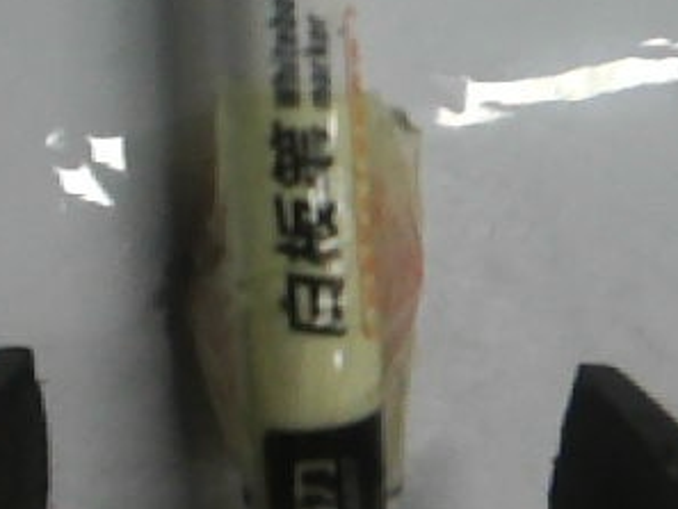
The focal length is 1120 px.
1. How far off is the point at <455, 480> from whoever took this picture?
0.145 m
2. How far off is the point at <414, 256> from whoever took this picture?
0.136 m
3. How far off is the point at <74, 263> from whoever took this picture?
0.120 m
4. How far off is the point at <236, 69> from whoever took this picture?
0.112 m
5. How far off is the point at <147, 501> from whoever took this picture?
0.128 m
